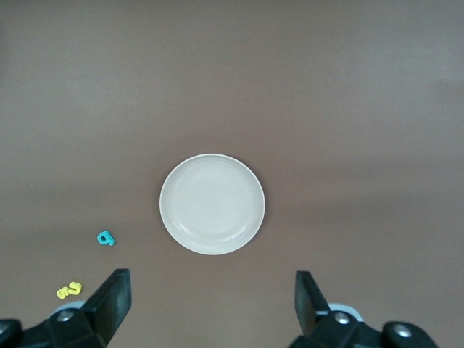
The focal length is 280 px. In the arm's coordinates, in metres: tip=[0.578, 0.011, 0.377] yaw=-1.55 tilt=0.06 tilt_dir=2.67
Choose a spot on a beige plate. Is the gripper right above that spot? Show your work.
Beige plate: at (213, 204)
Going straight down, the gripper lands at: (232, 172)
Gap right in the image ≈ -0.037 m
Gap up in the image ≈ -0.062 m
Image right, in the arm's axes = (cos(yaw), sin(yaw)) = (cos(-1.55), sin(-1.55)) = (0.021, -1.000)
Image up, in the arm's axes = (-sin(yaw), cos(yaw)) = (1.000, 0.021)
Move = gap right × image right + gap up × image up = -0.037 × (0.021, -1.000) + (-0.062) × (1.000, 0.021) = (-0.063, 0.036) m
Goal = tip + move = (0.578, 0.011) + (-0.063, 0.036) = (0.515, 0.047) m
Distance to move = √((-0.063)² + 0.036²) = 0.073 m
Lined up (within 0.02 m)? 0.073 ≥ 0.02, so no
